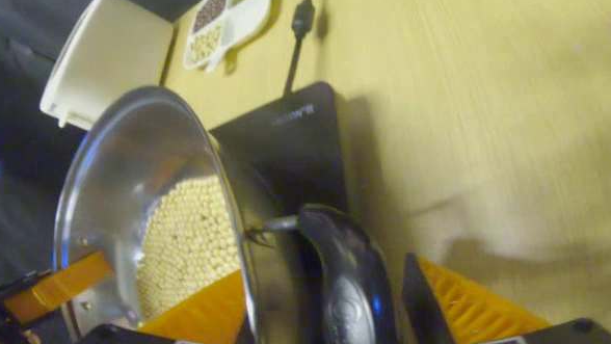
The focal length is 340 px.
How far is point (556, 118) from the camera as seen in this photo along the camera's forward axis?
15.8 centimetres

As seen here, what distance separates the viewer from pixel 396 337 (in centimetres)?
8.4

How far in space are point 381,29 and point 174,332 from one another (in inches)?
10.81

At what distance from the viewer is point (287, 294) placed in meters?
0.12

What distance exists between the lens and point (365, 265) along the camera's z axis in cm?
9.1

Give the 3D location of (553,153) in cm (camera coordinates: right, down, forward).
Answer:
(14.5, -0.7, 15.7)

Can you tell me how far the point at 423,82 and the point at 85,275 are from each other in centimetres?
35.0

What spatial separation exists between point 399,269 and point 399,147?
3.75 inches

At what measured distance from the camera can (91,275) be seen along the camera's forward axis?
0.837ft

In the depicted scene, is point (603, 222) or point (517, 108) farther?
point (517, 108)

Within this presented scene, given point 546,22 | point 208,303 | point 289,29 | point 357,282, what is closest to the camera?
point 357,282

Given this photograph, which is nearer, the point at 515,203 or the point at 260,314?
the point at 260,314

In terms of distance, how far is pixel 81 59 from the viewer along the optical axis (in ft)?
1.15

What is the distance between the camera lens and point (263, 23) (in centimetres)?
33.2

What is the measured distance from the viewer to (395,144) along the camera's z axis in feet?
0.74

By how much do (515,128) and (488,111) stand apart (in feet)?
0.07

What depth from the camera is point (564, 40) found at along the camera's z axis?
15.6cm

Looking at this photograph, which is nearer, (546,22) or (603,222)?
(603,222)

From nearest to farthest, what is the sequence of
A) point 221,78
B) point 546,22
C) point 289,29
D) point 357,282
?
point 357,282 < point 546,22 < point 289,29 < point 221,78

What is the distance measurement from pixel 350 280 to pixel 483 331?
0.153 ft

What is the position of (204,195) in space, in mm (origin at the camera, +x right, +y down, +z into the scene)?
(-72, 21, 230)

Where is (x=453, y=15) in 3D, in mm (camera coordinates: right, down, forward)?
(114, -136, 212)
